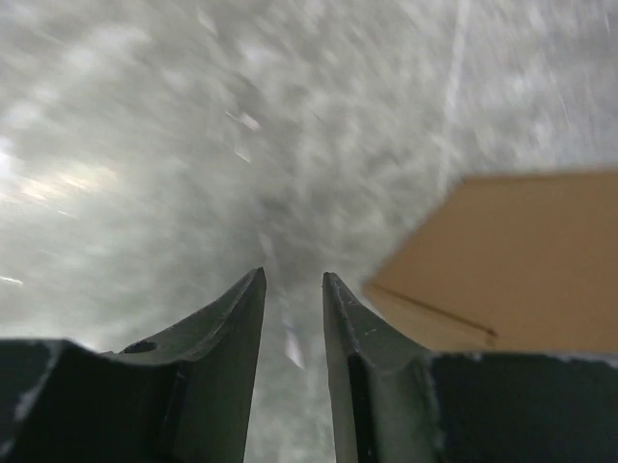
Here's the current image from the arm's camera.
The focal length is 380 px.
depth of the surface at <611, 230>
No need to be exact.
around 17 cm
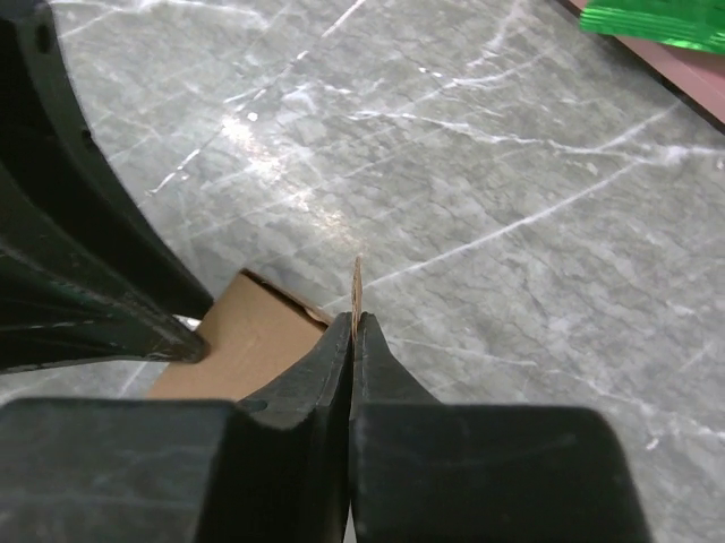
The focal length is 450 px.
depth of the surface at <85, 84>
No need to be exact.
around 31 cm
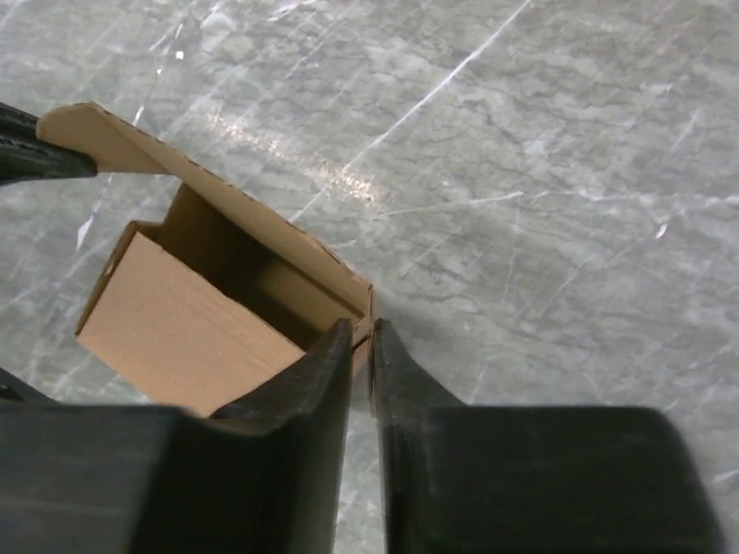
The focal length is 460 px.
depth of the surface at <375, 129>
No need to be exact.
around 29 cm
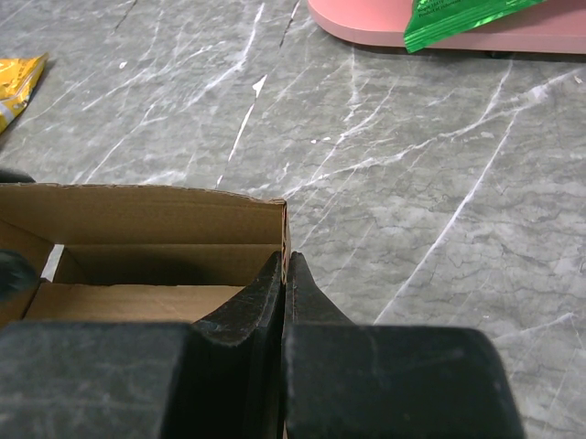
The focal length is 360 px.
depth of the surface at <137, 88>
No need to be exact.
around 38 cm
